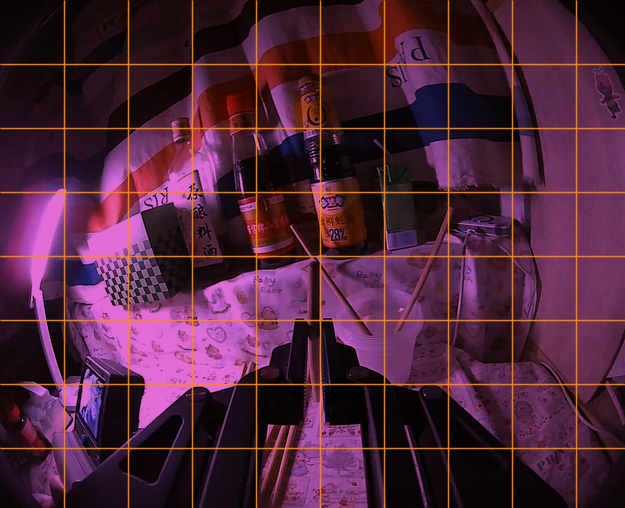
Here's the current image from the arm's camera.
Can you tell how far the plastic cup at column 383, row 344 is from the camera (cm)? 21.0
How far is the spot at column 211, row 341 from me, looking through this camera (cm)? 34.8
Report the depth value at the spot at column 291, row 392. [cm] 7.3
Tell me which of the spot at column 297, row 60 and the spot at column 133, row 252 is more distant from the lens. spot at column 133, row 252
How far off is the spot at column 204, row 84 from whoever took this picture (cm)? 25.9
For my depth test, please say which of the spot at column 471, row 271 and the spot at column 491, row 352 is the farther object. spot at column 491, row 352
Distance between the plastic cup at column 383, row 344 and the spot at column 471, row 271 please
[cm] 16.3
